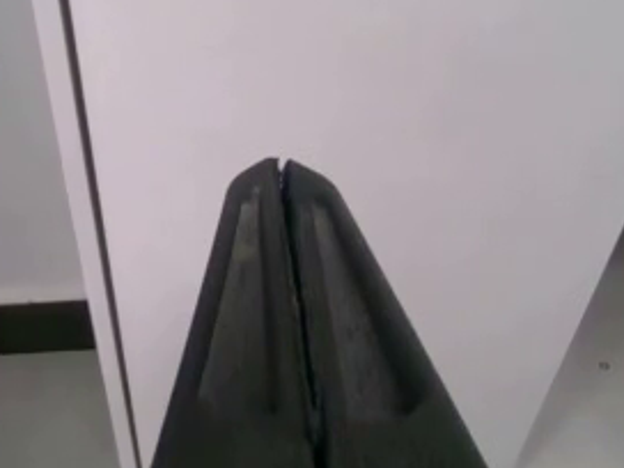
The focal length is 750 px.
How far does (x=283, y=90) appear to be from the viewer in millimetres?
279

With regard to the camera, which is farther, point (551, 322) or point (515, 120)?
point (551, 322)

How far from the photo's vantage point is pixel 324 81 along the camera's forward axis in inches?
11.00

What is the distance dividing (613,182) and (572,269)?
0.170ft

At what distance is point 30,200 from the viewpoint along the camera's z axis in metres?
0.61

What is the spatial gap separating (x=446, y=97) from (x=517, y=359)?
176 millimetres

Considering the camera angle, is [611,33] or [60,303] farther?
[60,303]

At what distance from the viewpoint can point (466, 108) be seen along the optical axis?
0.30m

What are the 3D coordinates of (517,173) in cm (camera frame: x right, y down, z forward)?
(8.4, -2.5, 32.4)

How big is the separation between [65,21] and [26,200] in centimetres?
40.0

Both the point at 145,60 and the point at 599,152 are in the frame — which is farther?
the point at 599,152

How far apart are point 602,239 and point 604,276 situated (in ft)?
1.08

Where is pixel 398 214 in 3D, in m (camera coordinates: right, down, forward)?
(0.036, -0.008, 0.329)

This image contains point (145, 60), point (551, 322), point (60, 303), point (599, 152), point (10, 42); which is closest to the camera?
point (145, 60)

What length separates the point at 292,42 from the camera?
266mm

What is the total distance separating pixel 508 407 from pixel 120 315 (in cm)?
22.9

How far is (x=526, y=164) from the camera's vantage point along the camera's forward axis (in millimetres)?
322

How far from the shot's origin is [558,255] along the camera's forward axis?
36.2cm

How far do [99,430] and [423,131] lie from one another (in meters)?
0.49

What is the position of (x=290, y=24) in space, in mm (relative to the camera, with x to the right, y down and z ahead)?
(-8, -73, 262)

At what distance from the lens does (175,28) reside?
25.5cm

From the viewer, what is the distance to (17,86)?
541 mm

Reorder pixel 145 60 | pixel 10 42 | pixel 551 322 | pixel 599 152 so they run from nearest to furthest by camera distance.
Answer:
1. pixel 145 60
2. pixel 599 152
3. pixel 551 322
4. pixel 10 42
